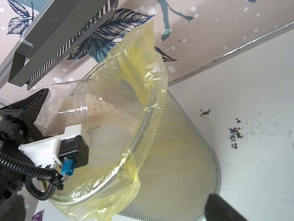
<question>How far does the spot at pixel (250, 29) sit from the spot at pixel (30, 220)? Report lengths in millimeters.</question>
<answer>roughly 1082mm</answer>
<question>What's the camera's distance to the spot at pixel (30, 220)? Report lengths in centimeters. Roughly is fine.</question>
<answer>roughly 79cm</answer>
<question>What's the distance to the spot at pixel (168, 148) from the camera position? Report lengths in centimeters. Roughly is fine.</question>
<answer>roughly 28cm</answer>
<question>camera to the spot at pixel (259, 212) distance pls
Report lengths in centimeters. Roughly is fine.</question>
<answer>roughly 37cm</answer>
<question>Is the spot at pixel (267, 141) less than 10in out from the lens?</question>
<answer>no</answer>
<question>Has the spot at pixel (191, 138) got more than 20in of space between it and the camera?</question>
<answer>no</answer>
